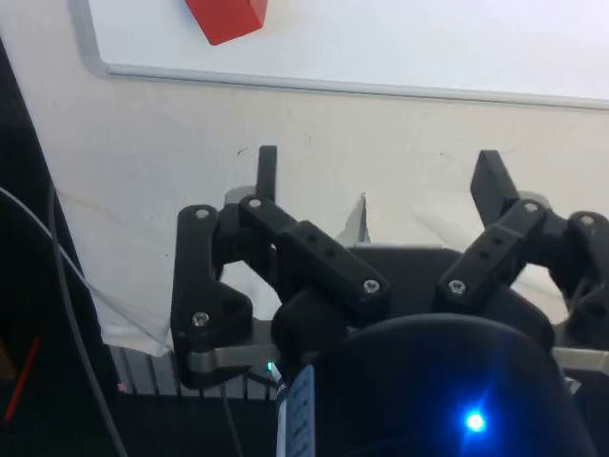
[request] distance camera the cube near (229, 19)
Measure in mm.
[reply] 479 mm.
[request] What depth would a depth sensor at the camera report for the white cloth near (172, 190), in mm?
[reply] 702 mm.
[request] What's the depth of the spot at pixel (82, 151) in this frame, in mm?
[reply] 662 mm.
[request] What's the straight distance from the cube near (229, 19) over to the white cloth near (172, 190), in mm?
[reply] 273 mm.
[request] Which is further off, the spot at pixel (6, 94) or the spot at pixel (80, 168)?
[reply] The spot at pixel (6, 94).
